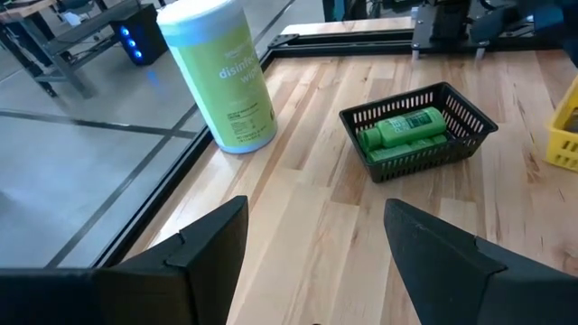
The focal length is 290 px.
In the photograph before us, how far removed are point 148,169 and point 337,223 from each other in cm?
198.5

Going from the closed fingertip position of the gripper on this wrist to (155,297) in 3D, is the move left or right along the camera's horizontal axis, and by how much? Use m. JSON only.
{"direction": "left", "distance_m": 0.032}

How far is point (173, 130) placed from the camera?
91.33 inches

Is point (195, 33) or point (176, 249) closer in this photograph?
point (176, 249)

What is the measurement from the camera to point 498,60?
50.1 centimetres

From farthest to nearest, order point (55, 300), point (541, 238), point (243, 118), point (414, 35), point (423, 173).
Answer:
point (414, 35), point (243, 118), point (423, 173), point (541, 238), point (55, 300)

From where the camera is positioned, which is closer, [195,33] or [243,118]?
[195,33]

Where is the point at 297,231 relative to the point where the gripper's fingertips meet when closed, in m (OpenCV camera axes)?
(-0.002, 0.060, 0.240)

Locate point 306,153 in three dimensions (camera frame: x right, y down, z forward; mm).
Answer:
(24, -17, 441)

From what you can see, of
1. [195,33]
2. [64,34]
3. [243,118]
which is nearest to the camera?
[195,33]

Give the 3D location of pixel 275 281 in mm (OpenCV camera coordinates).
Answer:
(-17, 124, 313)

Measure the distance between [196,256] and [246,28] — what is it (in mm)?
367

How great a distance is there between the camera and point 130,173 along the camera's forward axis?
2.04 metres

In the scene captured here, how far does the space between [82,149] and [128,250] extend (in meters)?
2.58

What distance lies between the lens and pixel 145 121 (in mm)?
2520

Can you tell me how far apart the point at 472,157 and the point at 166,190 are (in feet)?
1.40

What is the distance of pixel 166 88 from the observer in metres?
2.90

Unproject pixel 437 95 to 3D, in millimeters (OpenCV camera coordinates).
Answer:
(205, -98, 407)

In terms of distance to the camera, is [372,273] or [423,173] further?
[423,173]

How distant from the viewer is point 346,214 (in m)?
0.35

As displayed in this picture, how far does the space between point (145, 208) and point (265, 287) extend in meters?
0.21

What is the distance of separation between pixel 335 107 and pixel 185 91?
257.5 centimetres

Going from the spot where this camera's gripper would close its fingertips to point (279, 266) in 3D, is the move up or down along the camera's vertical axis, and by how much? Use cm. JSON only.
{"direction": "down", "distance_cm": 9.3}

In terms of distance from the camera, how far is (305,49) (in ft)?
2.16

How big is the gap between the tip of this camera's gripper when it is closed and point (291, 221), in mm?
258

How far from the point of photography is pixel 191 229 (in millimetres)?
78

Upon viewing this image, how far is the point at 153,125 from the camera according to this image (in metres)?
2.44
